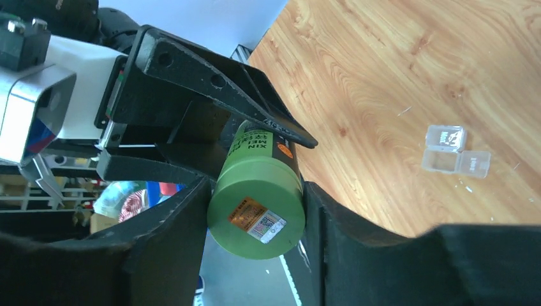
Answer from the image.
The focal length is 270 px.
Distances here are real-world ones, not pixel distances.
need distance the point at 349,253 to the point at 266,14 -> 29.1 in
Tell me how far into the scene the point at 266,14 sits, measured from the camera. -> 27.5 in
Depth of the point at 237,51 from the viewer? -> 29.5 in
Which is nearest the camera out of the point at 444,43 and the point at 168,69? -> the point at 168,69
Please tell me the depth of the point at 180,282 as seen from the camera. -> 3.9 in
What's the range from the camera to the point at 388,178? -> 15.8 in
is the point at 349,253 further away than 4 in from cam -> no
